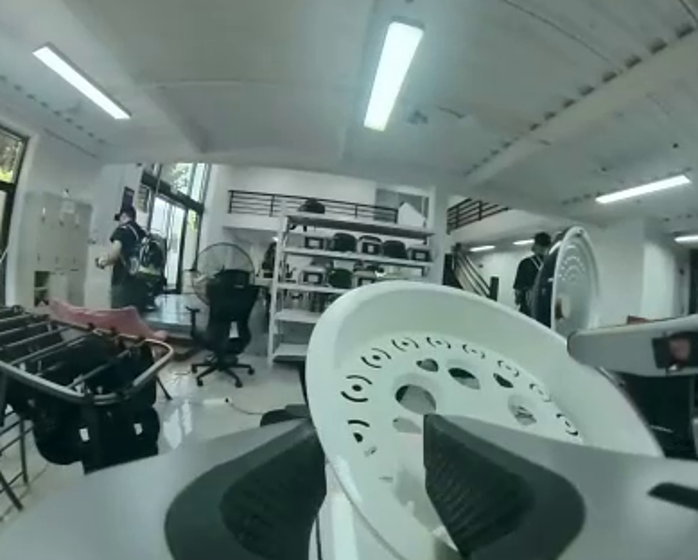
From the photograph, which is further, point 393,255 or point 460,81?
point 393,255

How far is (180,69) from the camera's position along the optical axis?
1.860 meters

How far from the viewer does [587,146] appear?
7.111ft

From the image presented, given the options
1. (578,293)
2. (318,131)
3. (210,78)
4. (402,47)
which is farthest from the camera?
(318,131)

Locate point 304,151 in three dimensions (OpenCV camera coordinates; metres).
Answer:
(-0.620, -1.729, 3.470)

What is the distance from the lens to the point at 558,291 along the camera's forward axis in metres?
0.333

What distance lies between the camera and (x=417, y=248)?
10.947 ft

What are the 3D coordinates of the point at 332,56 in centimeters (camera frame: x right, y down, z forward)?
(-15.5, -172.2, 175.9)

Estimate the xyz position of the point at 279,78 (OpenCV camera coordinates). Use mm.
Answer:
(-639, -1767, 2053)

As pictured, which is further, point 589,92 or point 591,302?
point 589,92

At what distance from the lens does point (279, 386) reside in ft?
8.429

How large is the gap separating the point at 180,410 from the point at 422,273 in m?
3.074

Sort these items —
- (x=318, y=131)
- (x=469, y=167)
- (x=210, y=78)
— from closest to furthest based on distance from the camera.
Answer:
(x=210, y=78) < (x=318, y=131) < (x=469, y=167)

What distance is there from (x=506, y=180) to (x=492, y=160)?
0.749m

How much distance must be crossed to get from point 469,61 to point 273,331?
318.8cm

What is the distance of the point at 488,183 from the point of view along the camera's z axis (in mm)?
3786

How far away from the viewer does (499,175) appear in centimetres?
342.3

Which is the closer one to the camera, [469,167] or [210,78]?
[210,78]

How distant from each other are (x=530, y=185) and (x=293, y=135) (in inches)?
137.56

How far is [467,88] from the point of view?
1926 millimetres

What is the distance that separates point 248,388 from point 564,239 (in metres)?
2.687

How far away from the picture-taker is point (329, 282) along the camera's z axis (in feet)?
10.662

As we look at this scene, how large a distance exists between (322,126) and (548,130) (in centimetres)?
237.1
